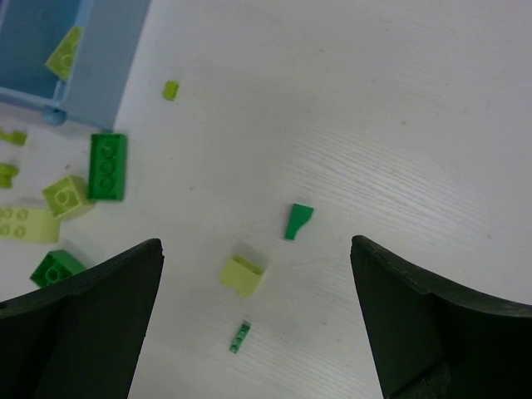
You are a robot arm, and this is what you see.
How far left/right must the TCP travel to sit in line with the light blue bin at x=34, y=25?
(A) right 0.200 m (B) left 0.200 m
B
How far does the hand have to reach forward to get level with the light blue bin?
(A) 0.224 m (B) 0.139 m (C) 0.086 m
A
